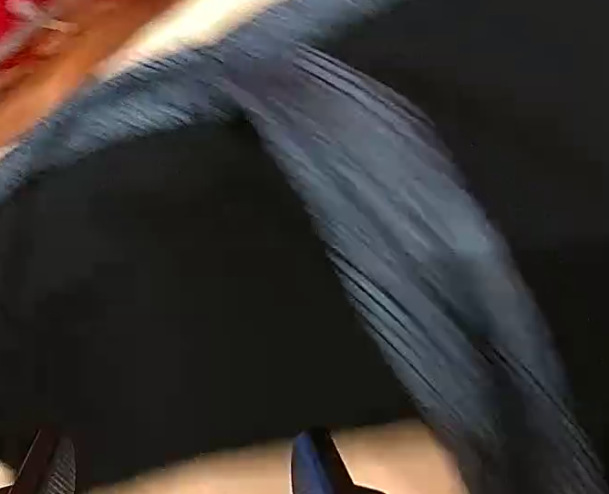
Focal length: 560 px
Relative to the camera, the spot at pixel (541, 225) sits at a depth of 18 centimetres.
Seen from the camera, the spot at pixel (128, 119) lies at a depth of 27 centimetres.
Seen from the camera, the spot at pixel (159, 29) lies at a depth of 30 centimetres.
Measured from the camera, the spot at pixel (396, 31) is 21 centimetres away.
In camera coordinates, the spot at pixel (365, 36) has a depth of 22 centimetres.
